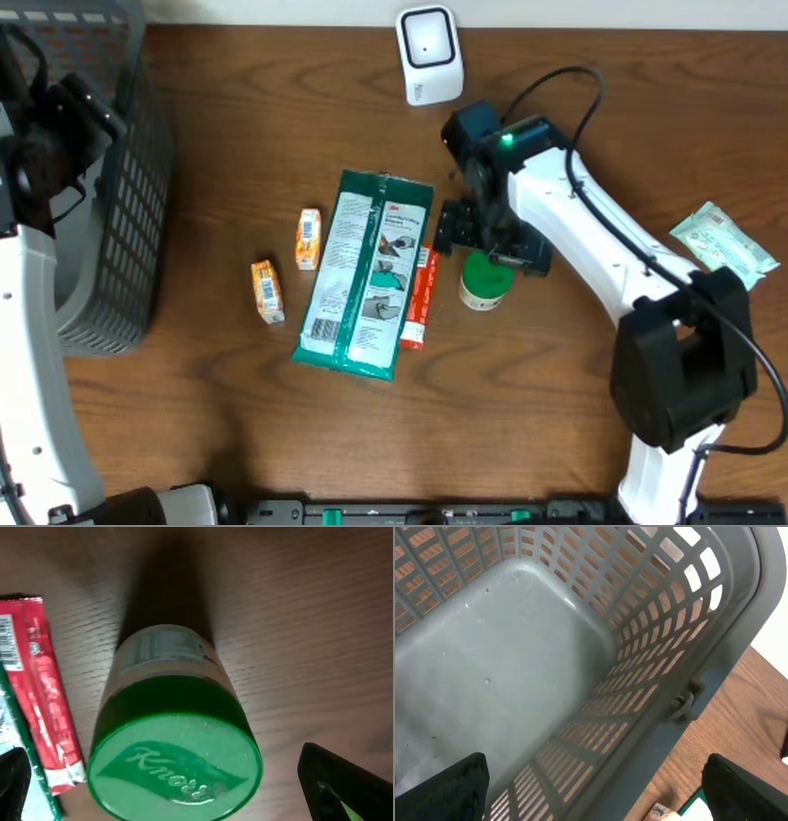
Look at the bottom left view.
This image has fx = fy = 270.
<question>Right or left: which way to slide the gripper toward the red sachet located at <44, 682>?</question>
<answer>Left.</answer>
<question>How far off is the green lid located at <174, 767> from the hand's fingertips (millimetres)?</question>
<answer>Approximately 6 millimetres.</answer>
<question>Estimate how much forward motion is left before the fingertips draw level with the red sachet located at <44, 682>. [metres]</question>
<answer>Approximately 0.077 metres.</answer>
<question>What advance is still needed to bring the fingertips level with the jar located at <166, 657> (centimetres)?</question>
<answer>Approximately 3.3 centimetres.</answer>
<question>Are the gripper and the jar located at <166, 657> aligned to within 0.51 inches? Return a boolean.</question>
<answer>False</answer>
